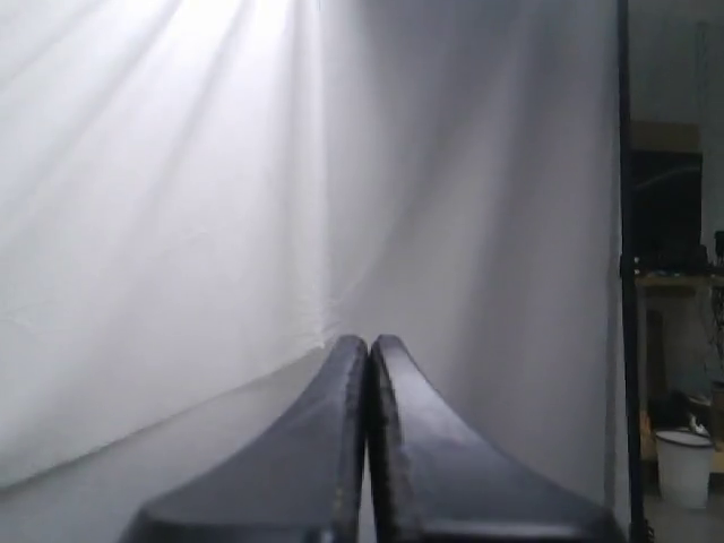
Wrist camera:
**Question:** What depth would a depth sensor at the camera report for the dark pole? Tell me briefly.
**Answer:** Somewhere near 958 mm.

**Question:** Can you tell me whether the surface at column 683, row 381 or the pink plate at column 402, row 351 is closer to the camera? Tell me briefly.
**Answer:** I can't answer that: there isn't a pink plate in the photo.

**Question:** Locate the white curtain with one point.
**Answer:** column 227, row 170

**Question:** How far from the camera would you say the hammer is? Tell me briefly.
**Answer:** I don't see any hammer in this image.

